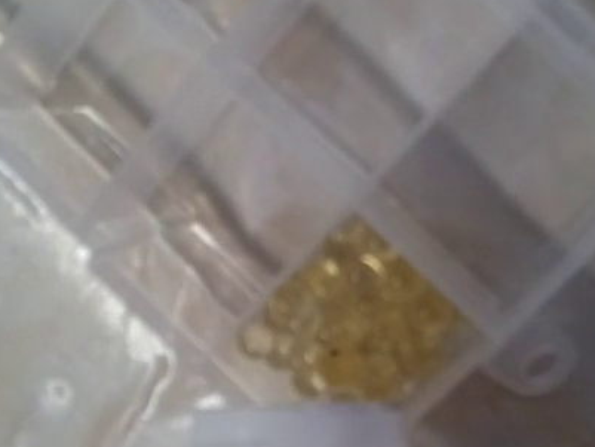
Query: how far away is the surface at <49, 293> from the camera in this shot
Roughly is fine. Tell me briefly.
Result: Around 13 centimetres.
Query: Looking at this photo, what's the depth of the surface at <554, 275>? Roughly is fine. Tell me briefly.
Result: Looks like 11 centimetres.
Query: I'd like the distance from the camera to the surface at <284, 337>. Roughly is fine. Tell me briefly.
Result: Somewhere near 12 centimetres.
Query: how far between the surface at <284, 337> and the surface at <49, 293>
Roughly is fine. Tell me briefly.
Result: Looks like 4 centimetres.
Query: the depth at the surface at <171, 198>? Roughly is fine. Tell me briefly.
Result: Estimated at 12 centimetres.
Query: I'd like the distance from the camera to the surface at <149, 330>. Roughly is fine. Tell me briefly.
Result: Looks like 12 centimetres.
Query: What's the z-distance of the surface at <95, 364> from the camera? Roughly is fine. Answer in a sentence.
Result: It's about 13 centimetres away.
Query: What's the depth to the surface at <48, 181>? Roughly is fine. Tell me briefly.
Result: 12 centimetres, roughly.
